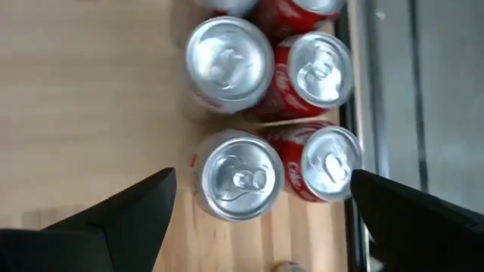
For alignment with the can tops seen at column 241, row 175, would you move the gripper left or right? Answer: left
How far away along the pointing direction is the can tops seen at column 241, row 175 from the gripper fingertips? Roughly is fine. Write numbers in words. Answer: four centimetres
